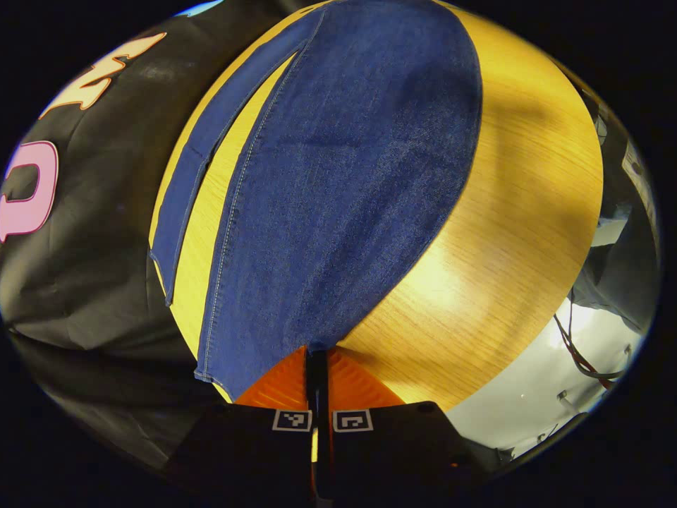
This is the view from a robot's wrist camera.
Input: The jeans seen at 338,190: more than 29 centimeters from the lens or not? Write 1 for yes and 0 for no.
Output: 0
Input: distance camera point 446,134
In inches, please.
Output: 3.6 inches
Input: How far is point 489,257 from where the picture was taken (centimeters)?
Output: 8.6 centimeters
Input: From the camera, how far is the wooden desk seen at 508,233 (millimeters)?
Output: 80 millimeters
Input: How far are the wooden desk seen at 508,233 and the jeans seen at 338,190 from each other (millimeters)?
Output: 95 millimeters
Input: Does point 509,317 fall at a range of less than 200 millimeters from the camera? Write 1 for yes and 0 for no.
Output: 1
